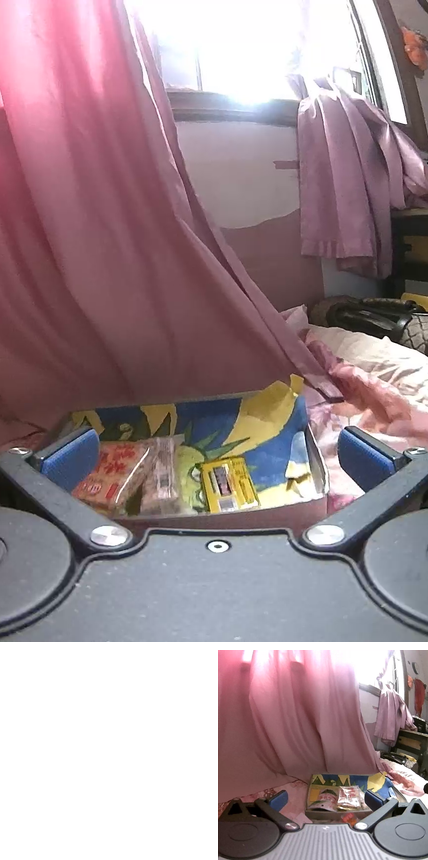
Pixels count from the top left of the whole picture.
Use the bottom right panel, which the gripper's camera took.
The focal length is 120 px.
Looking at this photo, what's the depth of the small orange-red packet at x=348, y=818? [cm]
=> 26.3 centimeters
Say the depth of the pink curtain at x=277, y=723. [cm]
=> 45.7 centimeters
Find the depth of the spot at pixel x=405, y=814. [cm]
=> 5.8 centimeters
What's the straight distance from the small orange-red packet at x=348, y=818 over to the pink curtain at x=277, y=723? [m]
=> 0.430 meters
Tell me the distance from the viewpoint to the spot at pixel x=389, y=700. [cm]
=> 77.8 centimeters
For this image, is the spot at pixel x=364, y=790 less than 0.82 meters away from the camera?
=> yes
